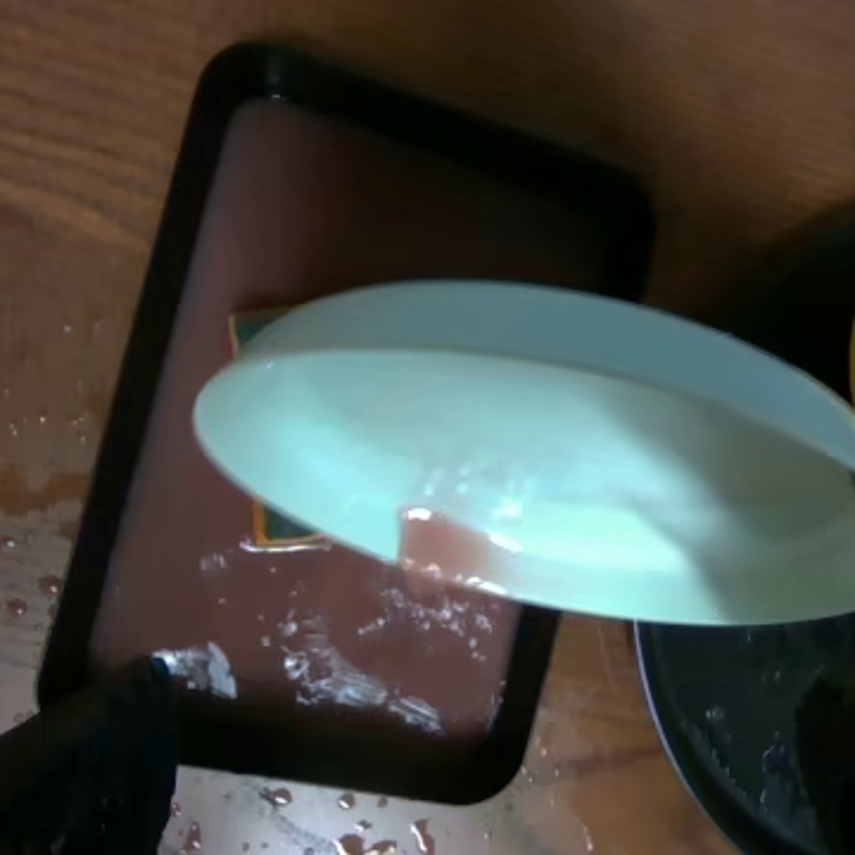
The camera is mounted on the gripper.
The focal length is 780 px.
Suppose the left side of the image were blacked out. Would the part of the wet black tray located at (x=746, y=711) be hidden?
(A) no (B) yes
(A) no
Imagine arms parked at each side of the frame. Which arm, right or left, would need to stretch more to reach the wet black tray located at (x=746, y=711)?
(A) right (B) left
(B) left
